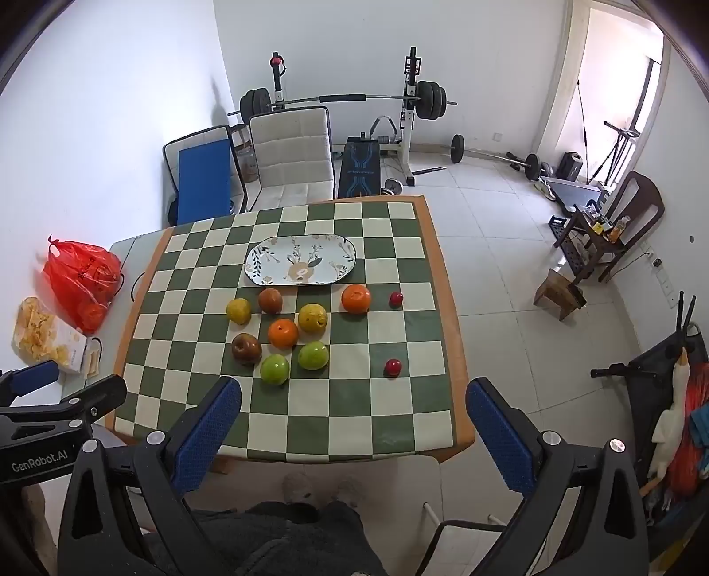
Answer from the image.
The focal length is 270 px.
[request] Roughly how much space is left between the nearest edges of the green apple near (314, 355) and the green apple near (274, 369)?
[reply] 2 centimeters
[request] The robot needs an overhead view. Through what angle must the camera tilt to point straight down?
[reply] 34°
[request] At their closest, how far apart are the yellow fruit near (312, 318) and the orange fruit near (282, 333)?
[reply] 1 centimeter
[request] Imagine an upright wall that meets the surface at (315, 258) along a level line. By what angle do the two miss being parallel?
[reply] 87°
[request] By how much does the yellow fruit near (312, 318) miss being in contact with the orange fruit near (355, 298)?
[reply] 4 centimeters
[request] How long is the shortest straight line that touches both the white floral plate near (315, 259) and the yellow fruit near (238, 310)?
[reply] 7 centimeters
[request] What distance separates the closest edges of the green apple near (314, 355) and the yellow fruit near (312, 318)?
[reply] 3 centimeters
